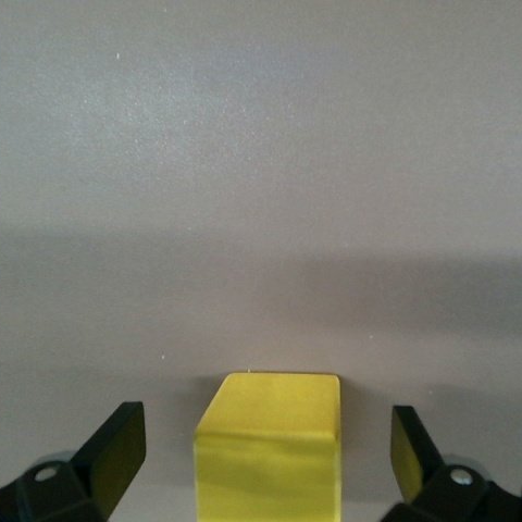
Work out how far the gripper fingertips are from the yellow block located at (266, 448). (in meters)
~0.027 meters.
